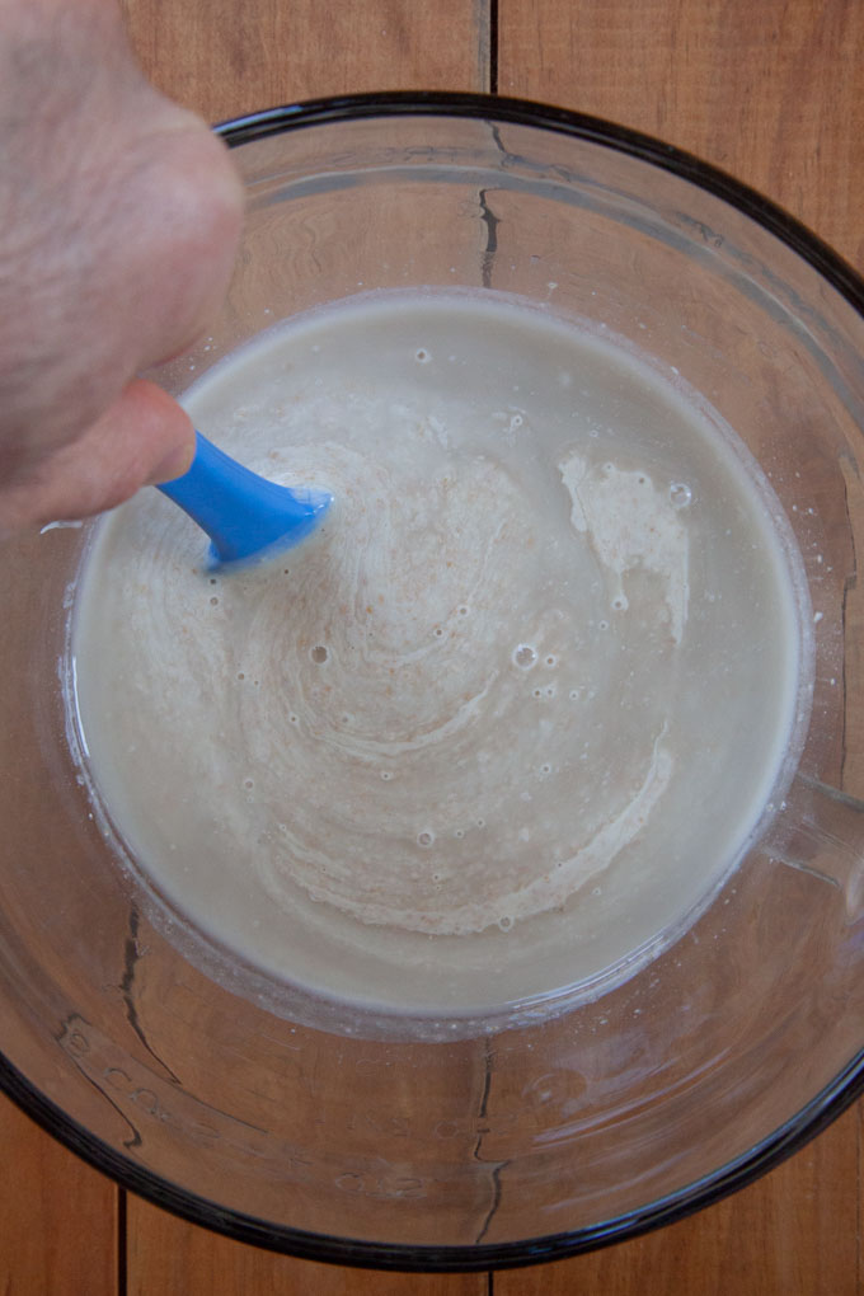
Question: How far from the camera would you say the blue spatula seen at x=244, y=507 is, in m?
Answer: 0.354 metres

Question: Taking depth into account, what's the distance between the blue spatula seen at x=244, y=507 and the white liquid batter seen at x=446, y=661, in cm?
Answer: 6.1 centimetres

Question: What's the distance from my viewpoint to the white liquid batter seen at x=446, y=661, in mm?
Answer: 373 millimetres

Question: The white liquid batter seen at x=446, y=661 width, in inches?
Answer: 6.9 inches

